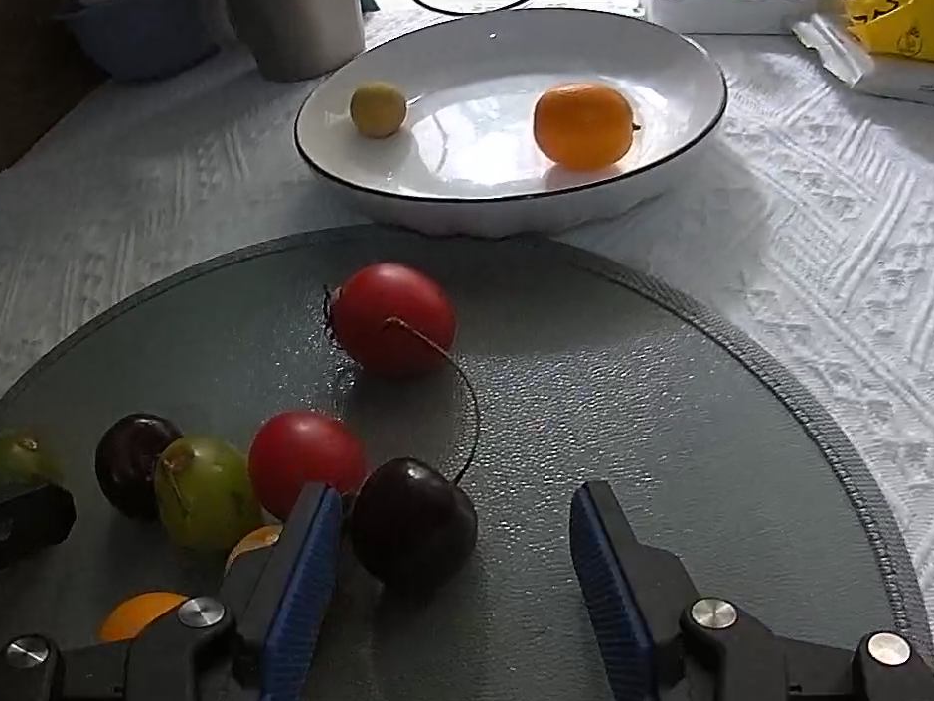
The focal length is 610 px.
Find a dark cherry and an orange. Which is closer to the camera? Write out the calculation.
Dark cherry: at (413, 522), depth ≈ 11.6 cm
Orange: at (584, 124), depth ≈ 20.2 cm
Compare the depths: 11.6 < 20.2
Answer: dark cherry
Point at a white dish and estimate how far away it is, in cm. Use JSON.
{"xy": [662, 164], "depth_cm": 17.7}
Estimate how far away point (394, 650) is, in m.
0.12
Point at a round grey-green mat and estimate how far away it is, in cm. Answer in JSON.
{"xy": [662, 482], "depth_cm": 13.8}
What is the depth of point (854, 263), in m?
0.17
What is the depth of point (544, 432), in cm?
15.3
